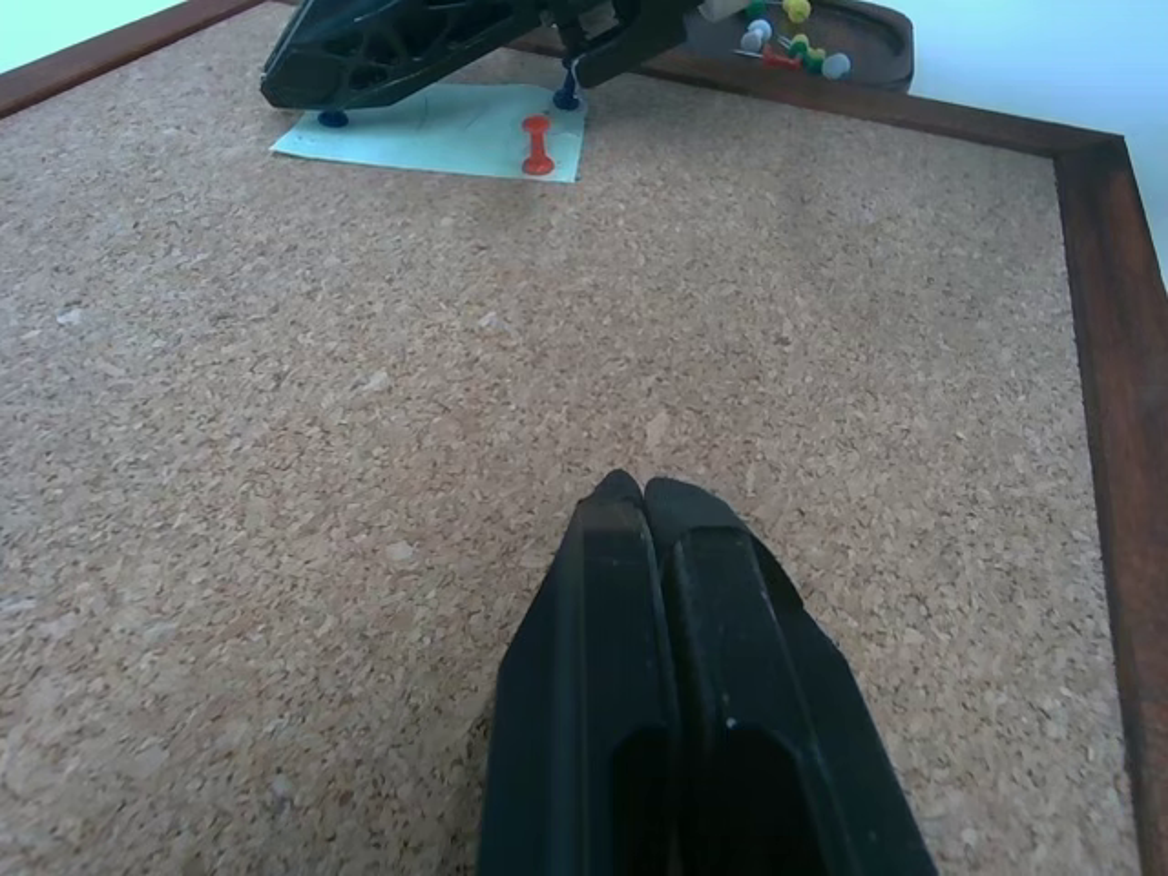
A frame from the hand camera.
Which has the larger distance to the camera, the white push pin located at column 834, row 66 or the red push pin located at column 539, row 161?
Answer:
white push pin
